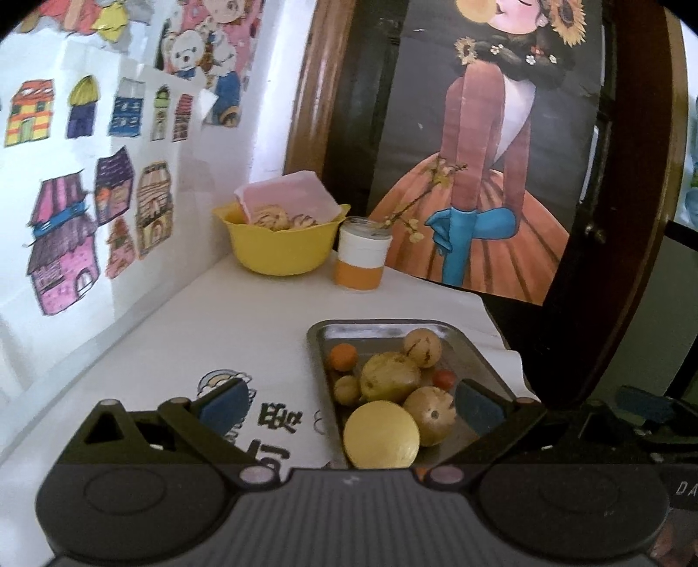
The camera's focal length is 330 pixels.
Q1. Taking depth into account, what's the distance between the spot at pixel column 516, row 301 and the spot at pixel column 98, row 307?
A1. 984 mm.

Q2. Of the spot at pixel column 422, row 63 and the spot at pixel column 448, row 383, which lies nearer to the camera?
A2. The spot at pixel column 448, row 383.

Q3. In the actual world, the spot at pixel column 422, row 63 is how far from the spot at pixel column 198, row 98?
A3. 592 mm.

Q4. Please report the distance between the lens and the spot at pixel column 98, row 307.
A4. 237 mm.

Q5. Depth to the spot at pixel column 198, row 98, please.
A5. 322 mm.

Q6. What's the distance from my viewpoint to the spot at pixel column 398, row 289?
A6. 557 mm.

